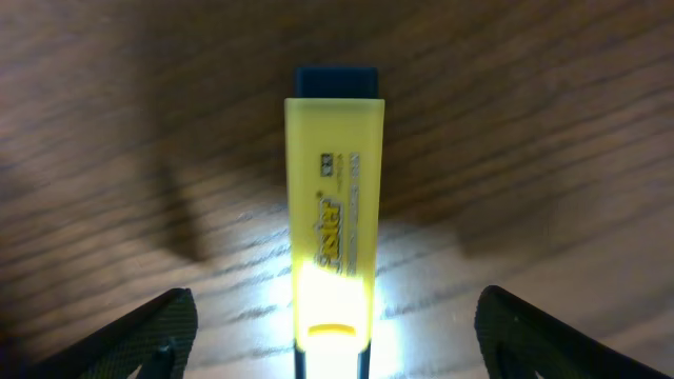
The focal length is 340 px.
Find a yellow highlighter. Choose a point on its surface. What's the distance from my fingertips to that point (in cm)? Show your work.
Where the fingertips would meet: pixel (333, 313), depth ~ 9.5 cm
Yellow highlighter: pixel (335, 110), depth ~ 8.5 cm
Forward = object depth - fingertip depth = 8.5 - 9.5 = -1.0 cm
Right of the fingertips ~ 0.1 cm
Down from the fingertips ~ -5.4 cm
Distance = sqrt(forward**2 + right**2 + down**2) = sqrt((-1.0)**2 + 0.1**2 + (-5.4)**2) = 5.5 cm
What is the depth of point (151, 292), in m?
0.114
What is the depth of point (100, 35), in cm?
9.4
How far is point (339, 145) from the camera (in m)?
0.087
